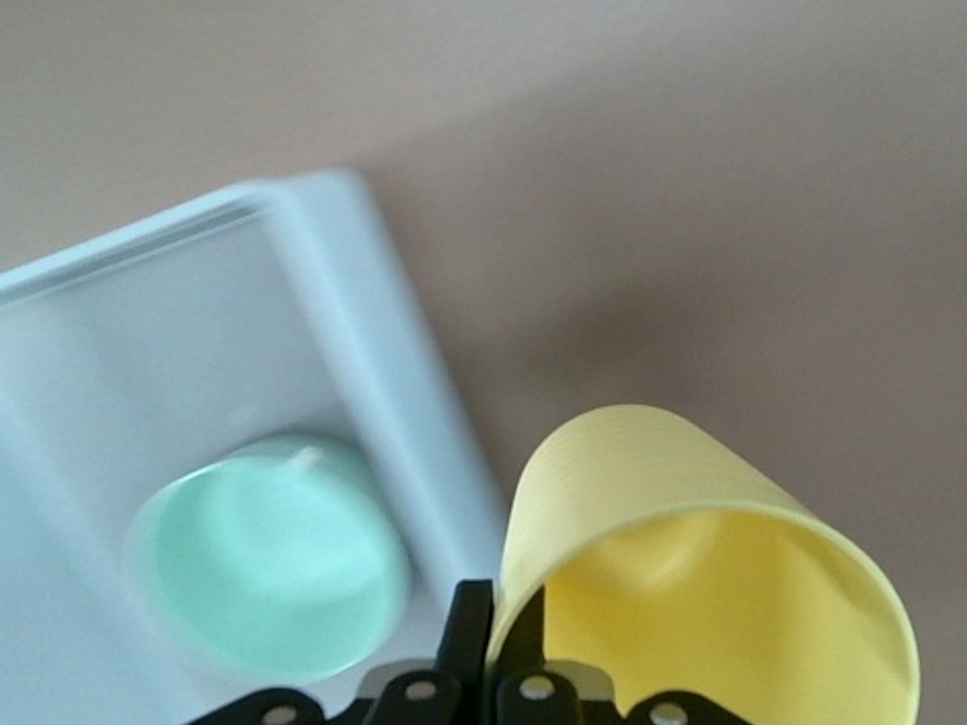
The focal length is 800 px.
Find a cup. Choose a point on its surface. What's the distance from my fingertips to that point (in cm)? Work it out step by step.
Where the fingertips would meet: at (498, 626), depth ~ 16.4 cm
Cup: at (269, 563), depth ~ 40.0 cm
Ahead = object depth - fingertip depth = 40.0 - 16.4 = 23.6 cm
Right of the fingertips ~ -13.0 cm
Down from the fingertips ~ 5.8 cm
Straight-line distance = sqrt(ahead**2 + right**2 + down**2) = sqrt(23.6**2 + (-13.0)**2 + 5.8**2) = 27.6 cm
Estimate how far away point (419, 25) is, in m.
0.317
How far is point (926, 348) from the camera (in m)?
0.354
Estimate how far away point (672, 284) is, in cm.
34.8
